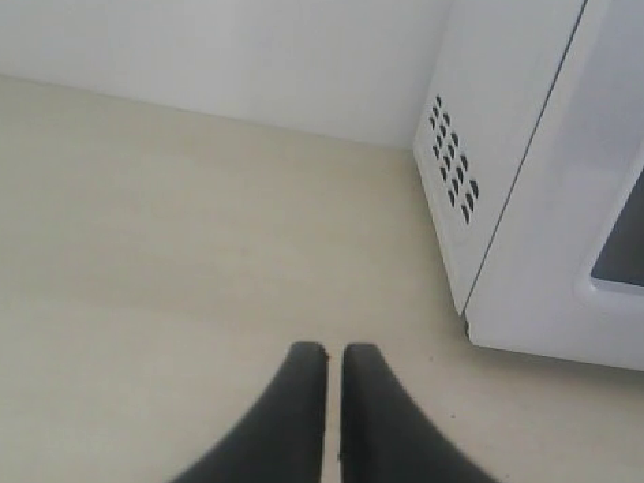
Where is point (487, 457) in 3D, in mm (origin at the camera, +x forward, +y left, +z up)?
(365, -90, -118)

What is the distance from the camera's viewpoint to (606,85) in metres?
0.316

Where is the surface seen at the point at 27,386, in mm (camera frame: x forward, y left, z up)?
(353, 150, -74)

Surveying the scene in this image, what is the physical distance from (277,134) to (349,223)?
16.4 centimetres

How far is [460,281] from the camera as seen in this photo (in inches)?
17.68

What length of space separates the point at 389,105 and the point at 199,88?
185 millimetres

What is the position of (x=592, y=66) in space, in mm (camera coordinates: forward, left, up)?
(312, -127, 82)

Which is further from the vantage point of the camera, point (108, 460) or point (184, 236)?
point (184, 236)

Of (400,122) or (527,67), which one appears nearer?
(527,67)

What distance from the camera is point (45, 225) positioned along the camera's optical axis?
1.546 ft

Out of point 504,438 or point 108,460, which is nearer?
point 108,460

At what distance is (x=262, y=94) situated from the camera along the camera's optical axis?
655mm

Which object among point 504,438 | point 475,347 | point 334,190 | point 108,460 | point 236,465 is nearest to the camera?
point 236,465

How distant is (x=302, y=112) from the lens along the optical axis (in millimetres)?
665

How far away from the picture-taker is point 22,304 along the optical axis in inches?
15.82

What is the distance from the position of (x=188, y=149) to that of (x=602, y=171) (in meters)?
0.375

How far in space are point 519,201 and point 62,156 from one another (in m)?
0.372

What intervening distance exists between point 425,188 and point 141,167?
9.49 inches

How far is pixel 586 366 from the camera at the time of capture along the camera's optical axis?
446 millimetres

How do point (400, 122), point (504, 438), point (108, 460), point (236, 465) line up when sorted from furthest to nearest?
point (400, 122) → point (504, 438) → point (108, 460) → point (236, 465)

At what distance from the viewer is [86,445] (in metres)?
0.329

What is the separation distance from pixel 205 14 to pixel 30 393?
0.386 m

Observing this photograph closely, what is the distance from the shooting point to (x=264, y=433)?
0.083m
